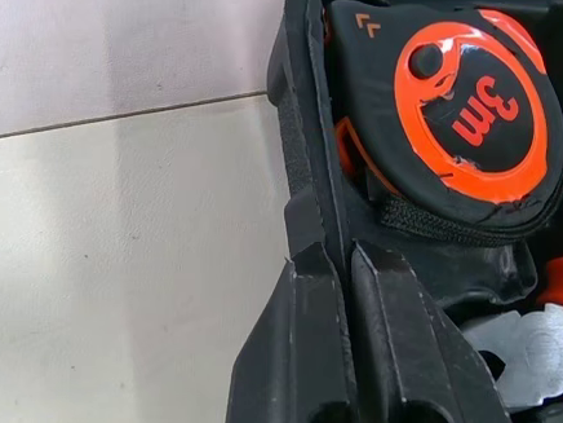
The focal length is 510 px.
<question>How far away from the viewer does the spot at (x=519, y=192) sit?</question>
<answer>It's about 10.6 cm away.</answer>
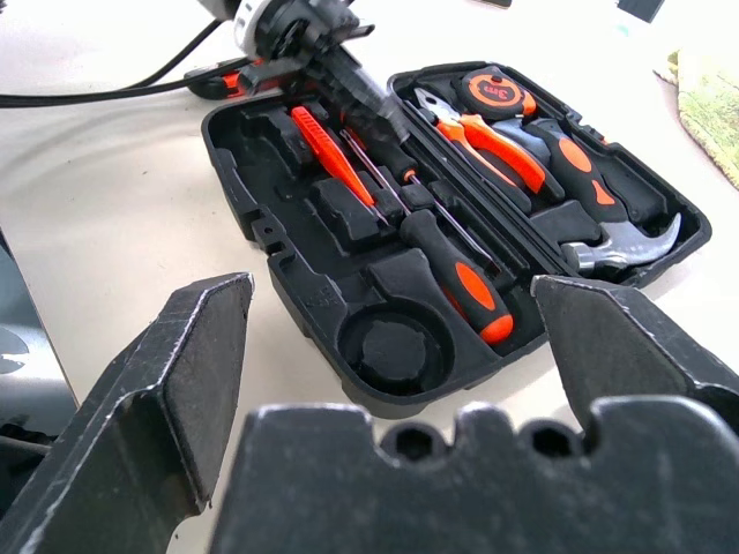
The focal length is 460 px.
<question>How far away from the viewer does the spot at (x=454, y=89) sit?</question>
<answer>It's about 38.1 cm away.</answer>
